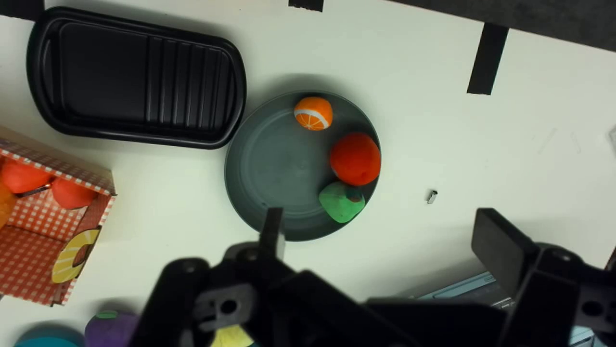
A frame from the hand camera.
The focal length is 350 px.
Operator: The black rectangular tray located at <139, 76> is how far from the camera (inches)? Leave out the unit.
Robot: 18.4
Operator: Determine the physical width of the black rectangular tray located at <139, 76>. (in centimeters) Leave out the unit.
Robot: 15.1
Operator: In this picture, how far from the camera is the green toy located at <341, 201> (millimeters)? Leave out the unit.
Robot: 539
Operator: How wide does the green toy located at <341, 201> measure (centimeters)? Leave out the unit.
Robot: 6.7
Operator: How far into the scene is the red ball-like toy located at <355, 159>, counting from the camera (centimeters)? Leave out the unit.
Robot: 51.4
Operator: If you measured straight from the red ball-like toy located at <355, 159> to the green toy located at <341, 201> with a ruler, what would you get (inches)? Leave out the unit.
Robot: 2.8
